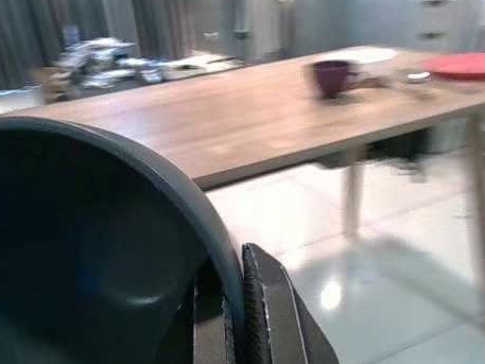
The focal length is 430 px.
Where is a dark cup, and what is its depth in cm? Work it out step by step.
Pixel: (332, 74)
Endpoints: (332, 61), (339, 94)
Size in the image = sqrt((339 - 332)^2 + (94 - 61)^2) = 34 px
Physical size: about 7.0 cm
Depth = focal length * physical size / size in the image = 430 * 7.0 / 34 = 88.5 cm
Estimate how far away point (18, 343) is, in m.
0.138
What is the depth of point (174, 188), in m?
0.086
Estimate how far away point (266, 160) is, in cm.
62.5
